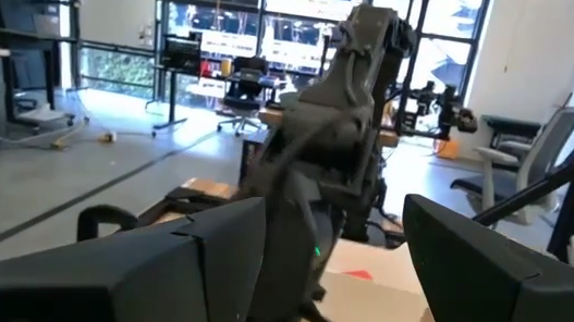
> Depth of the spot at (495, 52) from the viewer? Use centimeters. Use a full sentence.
The distance between the lens and the spot at (495, 52) is 417.5 cm.
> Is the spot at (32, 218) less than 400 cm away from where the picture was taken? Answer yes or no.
Yes
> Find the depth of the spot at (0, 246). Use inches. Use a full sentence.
From where the picture was taken, the spot at (0, 246) is about 73.7 in away.
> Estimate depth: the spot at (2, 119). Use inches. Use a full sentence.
Looking through the camera, the spot at (2, 119) is about 127.1 in away.
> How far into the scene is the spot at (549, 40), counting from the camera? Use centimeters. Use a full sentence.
The range from the camera to the spot at (549, 40) is 397.3 cm.
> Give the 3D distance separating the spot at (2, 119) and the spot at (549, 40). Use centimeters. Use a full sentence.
The spot at (2, 119) and the spot at (549, 40) are 581.2 cm apart.
